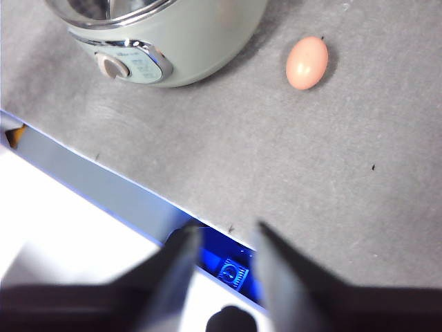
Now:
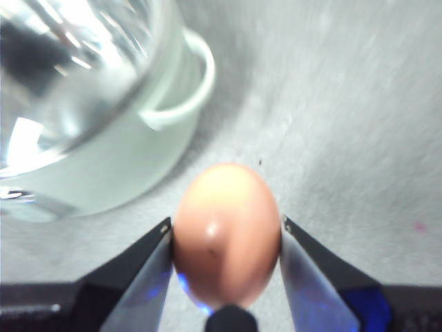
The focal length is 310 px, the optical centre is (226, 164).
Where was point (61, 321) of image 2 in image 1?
on the gripper
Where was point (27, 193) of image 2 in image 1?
[143, 43]
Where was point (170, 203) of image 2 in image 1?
[245, 78]
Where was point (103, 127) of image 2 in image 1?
out of view
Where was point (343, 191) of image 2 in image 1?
[399, 53]
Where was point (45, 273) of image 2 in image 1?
[154, 134]
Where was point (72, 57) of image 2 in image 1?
out of view
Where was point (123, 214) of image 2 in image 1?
[208, 90]
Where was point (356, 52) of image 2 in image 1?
out of view
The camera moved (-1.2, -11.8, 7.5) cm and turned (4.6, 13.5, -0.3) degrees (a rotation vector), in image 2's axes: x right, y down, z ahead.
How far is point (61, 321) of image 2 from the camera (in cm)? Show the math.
In image 1: it moves with the camera, so can't triangulate
Depth ≈ 5.3 cm
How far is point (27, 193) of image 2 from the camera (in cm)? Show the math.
In image 1: (143, 43)
Lens distortion: small
Without the rotation = (143, 43) rotated by (-4.6, -13.5, 0.3) degrees = (62, 60)
Shift in y = 60 - 193 = -133 px
Pixels from centre = 60 - 164 = -104 px
Depth = (focal length × move down - pixels from centre × move ahead) / shift = (310 × (-11.8) - (-104) × 7.5) / (-133) = (-3658 - (-780)) / (-133) = -2878 / (-133) = 21.6 cm
